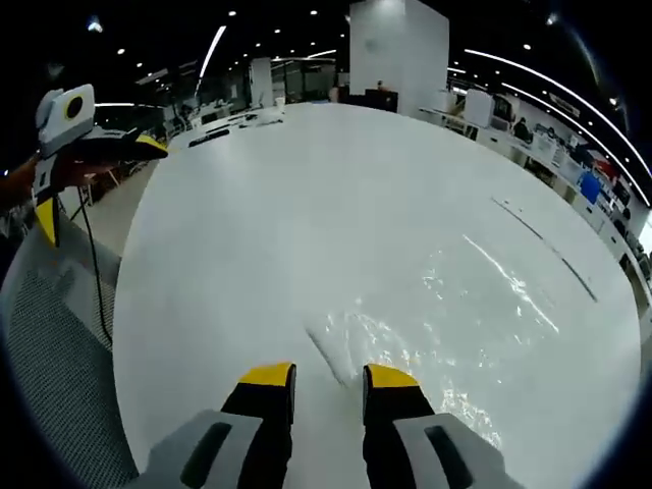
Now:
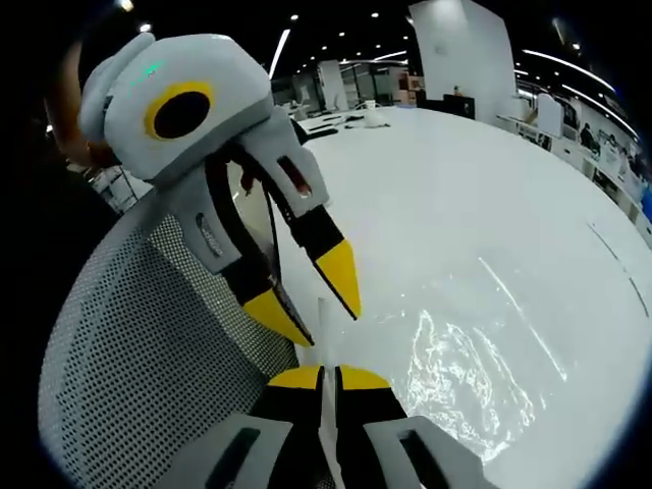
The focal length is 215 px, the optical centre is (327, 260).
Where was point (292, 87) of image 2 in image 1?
[222, 85]
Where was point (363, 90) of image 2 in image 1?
[291, 87]
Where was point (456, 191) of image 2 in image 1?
[303, 181]
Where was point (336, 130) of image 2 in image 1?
[228, 130]
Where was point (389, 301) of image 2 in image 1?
[172, 311]
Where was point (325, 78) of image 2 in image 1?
[254, 76]
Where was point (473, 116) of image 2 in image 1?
[395, 110]
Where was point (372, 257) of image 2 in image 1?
[175, 266]
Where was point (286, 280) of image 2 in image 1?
[117, 293]
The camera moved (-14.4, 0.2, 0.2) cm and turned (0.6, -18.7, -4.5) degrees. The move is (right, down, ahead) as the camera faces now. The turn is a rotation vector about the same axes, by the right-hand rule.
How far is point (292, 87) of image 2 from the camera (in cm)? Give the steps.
Same point in image 1: (222, 85)
Lens distortion: too large to triangulate
Depth by eye ≈ 401.7 cm
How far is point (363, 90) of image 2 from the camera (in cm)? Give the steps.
Same point in image 1: (291, 87)
Lens distortion: too large to triangulate
Depth by eye ≈ 416.3 cm
